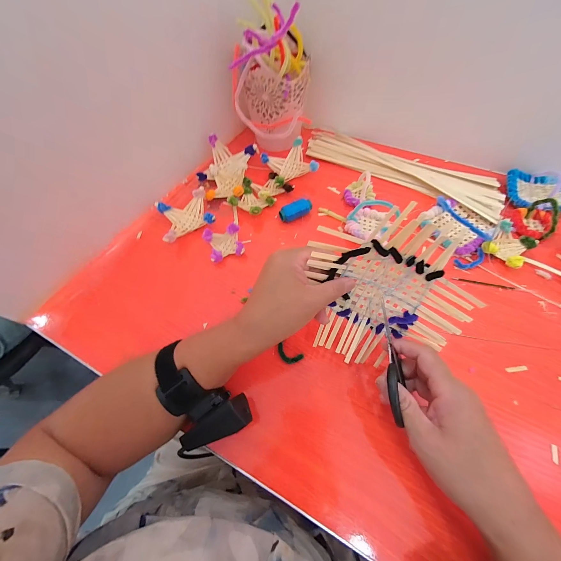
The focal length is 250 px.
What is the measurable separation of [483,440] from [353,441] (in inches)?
4.88

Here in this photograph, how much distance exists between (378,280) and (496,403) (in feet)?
0.65

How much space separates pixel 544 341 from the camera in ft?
1.01

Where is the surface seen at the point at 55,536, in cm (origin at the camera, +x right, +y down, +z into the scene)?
(-15.3, 17.4, 16.7)

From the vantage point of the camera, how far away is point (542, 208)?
0.39m

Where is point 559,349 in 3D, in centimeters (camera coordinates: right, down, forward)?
(34.4, 8.5, 30.3)

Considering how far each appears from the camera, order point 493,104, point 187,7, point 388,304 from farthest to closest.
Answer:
point 493,104
point 187,7
point 388,304

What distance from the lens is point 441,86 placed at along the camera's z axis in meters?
0.49

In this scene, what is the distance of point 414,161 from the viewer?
0.47 metres

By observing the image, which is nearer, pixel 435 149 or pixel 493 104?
pixel 493 104

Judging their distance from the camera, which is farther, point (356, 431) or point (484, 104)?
point (484, 104)

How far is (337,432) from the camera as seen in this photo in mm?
269

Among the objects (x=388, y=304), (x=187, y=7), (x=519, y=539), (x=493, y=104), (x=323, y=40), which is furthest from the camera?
(x=323, y=40)

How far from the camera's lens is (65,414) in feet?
0.73

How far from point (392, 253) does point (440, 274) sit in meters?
0.05

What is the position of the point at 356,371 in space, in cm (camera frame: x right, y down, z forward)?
(9.1, 10.9, 29.4)

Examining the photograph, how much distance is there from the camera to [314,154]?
0.49 m

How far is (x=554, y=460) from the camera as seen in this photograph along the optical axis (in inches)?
9.83

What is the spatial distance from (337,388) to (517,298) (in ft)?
0.91

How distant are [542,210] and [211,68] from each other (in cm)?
62.0

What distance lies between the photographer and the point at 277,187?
1.447ft

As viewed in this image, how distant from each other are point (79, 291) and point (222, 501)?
0.35m

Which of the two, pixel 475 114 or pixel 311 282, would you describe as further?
pixel 475 114
